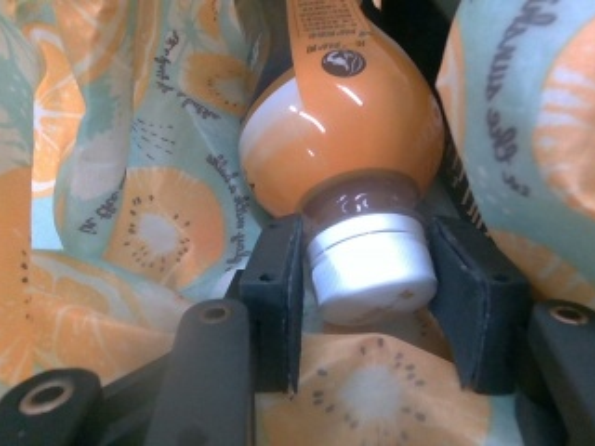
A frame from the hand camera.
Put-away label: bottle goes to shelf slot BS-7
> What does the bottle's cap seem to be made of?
The cap seems to be made of plastic.
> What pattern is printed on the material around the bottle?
Fruit slices and dark writing
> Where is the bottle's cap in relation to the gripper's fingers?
The cap is between the gripper's two dark fingers.
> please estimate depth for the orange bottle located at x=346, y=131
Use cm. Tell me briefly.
The orange bottle located at x=346, y=131 appears at a camera distance of 12.2 cm.
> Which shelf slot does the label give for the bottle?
The label gives shelf slot BS-7 for the bottle.
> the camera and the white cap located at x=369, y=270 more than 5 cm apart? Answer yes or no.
Yes
